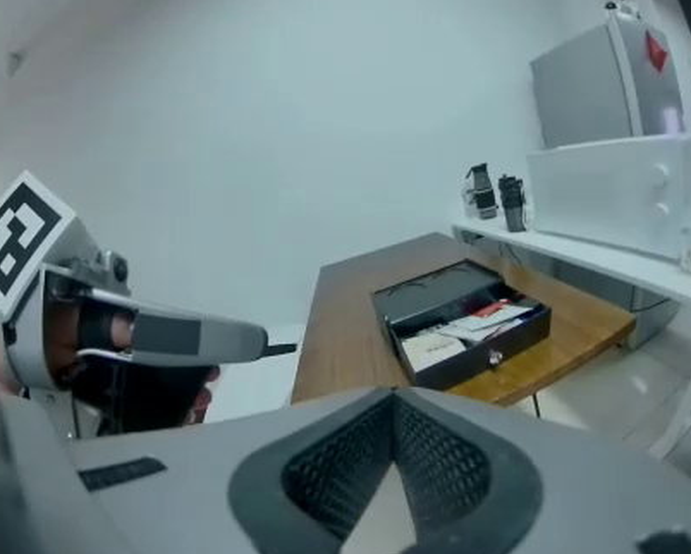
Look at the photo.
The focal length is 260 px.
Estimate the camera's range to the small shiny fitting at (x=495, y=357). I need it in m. roughly 0.328 m
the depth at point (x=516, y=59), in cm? roughly 92.1 cm
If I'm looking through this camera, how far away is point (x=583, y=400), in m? roughly 0.779 m
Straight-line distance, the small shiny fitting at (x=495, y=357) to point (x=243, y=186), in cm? roughly 117.6 cm
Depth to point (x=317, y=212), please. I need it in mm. roughly 1175 mm
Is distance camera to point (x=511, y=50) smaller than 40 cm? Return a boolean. false
